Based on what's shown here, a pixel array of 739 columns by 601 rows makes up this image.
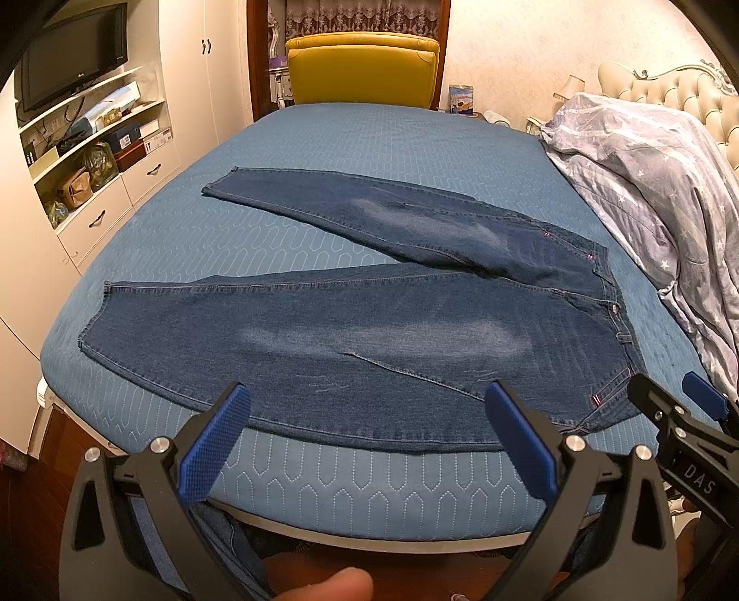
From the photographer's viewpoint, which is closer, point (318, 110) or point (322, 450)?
point (322, 450)

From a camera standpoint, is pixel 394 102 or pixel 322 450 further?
pixel 394 102

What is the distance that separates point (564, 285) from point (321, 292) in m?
0.398

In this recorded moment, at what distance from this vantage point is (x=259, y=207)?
52.8 centimetres

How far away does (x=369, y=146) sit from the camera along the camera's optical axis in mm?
789

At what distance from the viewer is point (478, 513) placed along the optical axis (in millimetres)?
218

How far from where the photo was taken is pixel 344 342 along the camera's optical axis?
335mm

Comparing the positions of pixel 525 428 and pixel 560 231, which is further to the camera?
pixel 560 231

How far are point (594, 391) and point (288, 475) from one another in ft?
1.286

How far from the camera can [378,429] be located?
26.9 cm

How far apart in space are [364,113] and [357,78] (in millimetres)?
348

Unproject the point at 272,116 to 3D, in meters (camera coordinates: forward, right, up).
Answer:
(1.122, -0.480, 0.917)

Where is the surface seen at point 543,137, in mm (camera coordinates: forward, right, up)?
(1090, 896, 857)

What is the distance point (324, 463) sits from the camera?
24.8 cm

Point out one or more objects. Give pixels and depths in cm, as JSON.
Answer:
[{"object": "jeans", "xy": [369, 337], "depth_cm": 34.2}, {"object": "bed", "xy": [369, 485], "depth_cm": 23.7}]

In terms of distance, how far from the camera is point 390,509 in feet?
0.733

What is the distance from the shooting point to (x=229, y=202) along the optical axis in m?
0.553

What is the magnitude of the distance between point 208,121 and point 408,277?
2.145 m
